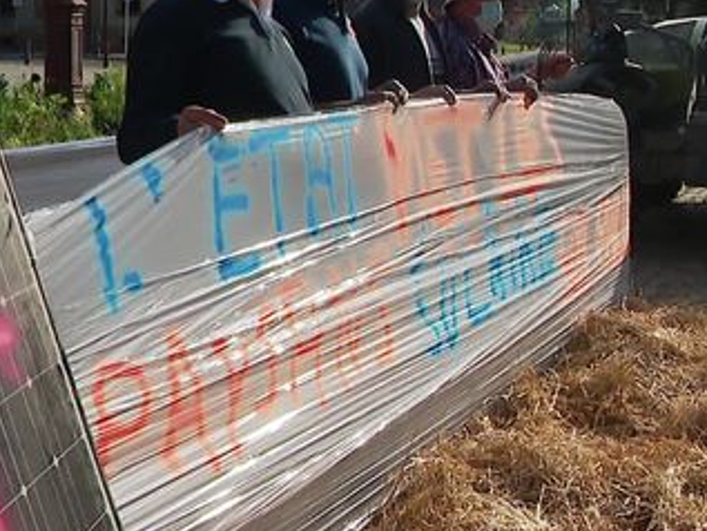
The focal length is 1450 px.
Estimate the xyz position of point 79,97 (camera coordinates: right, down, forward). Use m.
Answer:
(-3.26, -2.00, 16.99)

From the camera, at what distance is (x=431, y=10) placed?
23.4ft

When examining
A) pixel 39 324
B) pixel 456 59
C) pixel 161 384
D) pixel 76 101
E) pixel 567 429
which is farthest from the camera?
pixel 76 101

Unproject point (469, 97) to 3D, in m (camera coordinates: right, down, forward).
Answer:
(0.44, -0.64, 5.49)

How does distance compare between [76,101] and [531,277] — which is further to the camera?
[76,101]

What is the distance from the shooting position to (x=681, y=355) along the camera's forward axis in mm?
6201

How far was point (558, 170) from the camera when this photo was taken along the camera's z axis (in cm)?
668

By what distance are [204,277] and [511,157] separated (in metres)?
2.85

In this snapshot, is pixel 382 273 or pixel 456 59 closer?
pixel 382 273

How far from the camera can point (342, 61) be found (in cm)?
482

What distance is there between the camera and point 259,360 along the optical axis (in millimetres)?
3634

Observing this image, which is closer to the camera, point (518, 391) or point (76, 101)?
point (518, 391)

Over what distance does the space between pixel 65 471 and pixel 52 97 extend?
525 inches

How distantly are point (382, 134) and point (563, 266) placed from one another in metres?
2.21

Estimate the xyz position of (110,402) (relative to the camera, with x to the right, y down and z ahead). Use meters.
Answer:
(-0.50, 0.28, 2.96)

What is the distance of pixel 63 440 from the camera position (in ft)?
7.80

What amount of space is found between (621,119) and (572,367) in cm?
235

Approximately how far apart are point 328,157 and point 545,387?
1914 millimetres

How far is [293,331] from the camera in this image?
12.6ft

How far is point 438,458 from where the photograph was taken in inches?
180

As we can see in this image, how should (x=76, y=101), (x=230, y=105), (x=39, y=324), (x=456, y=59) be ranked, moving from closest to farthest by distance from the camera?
(x=39, y=324) < (x=230, y=105) < (x=456, y=59) < (x=76, y=101)

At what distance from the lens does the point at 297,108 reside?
4047mm

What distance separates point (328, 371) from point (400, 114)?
1.04m
